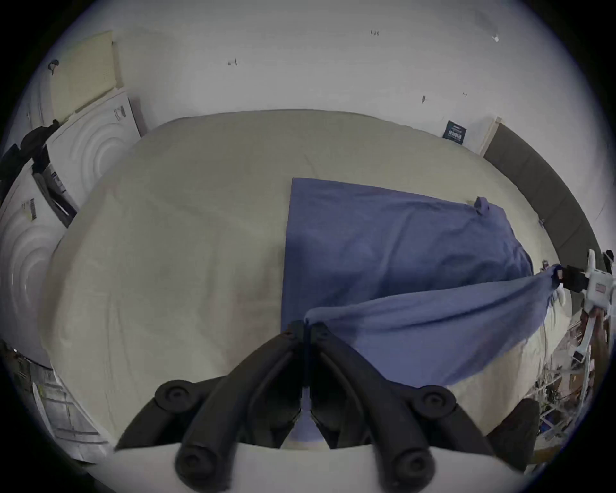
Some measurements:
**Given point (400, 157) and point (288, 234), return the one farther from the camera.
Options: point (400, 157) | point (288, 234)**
point (400, 157)

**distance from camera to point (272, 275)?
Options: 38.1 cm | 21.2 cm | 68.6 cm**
21.2 cm

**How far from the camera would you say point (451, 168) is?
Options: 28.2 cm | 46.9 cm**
46.9 cm

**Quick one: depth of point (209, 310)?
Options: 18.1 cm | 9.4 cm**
18.1 cm

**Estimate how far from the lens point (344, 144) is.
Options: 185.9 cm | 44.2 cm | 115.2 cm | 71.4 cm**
44.2 cm

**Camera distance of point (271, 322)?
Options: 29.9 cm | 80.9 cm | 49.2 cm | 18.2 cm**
18.2 cm

